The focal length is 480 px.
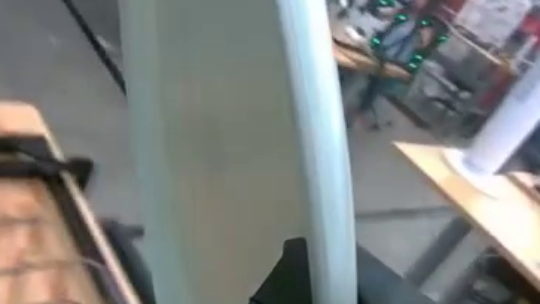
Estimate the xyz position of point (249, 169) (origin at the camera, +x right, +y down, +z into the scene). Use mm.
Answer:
(-6, 6, 153)

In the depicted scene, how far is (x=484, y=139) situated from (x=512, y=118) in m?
0.144

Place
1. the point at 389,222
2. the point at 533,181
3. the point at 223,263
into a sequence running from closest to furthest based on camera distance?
the point at 223,263
the point at 533,181
the point at 389,222

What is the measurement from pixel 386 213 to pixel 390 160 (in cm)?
100.0

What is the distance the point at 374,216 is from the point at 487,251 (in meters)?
1.029

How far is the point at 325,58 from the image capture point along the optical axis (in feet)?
0.231

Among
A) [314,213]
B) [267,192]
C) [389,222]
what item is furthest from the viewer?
[389,222]

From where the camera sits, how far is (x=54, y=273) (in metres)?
0.580

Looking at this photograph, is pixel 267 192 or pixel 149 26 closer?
pixel 267 192

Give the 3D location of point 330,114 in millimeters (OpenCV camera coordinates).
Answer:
(9, -5, 70)

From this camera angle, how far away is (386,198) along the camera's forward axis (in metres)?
3.383

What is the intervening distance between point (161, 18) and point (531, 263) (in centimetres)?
162.8

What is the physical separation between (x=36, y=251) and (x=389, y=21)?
3611mm

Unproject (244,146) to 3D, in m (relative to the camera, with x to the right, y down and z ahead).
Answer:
(-0.008, -0.001, 0.154)

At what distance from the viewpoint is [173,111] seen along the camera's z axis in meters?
0.194

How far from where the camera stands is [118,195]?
213.2cm

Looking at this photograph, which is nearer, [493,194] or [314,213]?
[314,213]

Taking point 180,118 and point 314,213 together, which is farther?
point 180,118

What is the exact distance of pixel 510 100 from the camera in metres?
1.846

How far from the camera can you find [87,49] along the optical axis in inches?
125.66

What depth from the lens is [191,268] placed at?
0.193 meters

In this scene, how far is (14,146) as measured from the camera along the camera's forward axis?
70.5 cm

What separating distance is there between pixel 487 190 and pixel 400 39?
2.193 m
